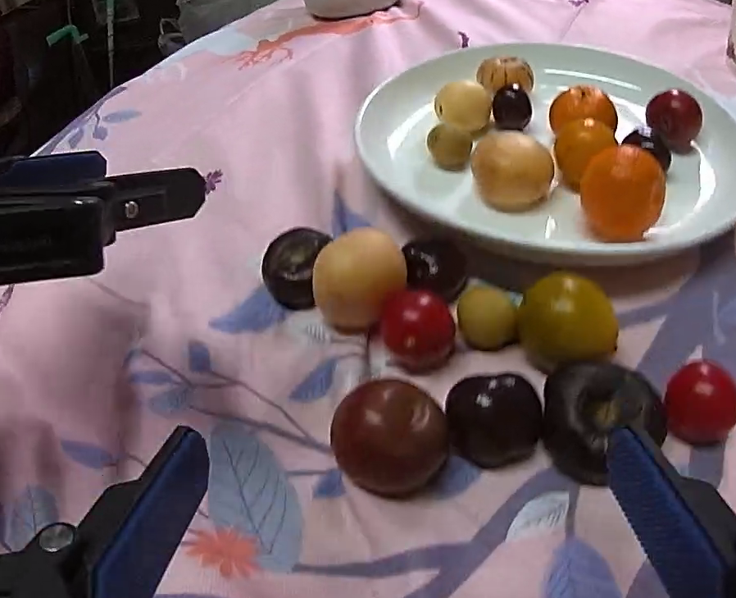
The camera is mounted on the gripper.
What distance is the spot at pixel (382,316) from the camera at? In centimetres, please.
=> 20.8 cm
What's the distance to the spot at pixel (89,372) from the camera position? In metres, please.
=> 0.237 m
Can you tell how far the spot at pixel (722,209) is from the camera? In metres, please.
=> 0.214 m
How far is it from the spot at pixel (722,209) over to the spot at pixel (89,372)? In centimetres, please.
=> 34.5 cm
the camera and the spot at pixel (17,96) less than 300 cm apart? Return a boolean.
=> true
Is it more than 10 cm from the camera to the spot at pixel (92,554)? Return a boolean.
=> false
